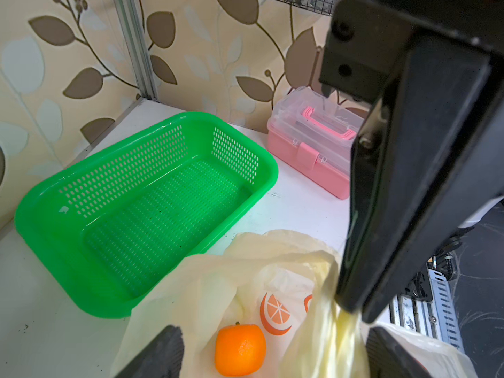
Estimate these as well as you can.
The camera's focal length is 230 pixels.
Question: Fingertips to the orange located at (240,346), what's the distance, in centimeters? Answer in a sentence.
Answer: The gap is 26.6 cm.

